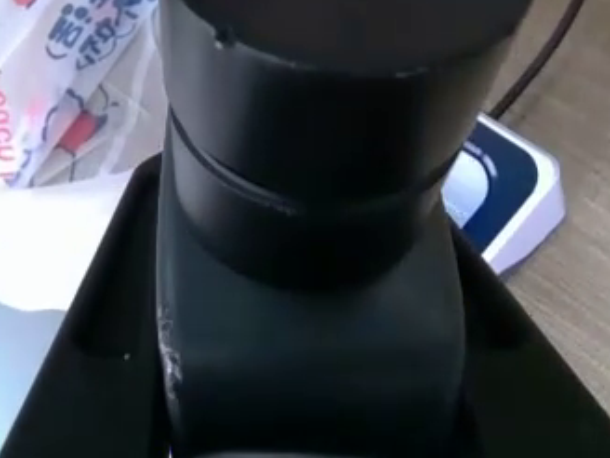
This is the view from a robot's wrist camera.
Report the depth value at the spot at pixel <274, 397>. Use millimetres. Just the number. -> 73
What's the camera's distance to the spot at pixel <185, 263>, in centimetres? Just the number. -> 7.4
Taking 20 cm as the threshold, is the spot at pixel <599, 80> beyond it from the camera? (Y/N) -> Y.
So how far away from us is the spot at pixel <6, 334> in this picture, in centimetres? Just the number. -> 123.6
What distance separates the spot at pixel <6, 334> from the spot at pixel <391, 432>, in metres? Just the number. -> 1.345
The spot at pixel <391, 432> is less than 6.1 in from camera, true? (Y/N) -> Y.
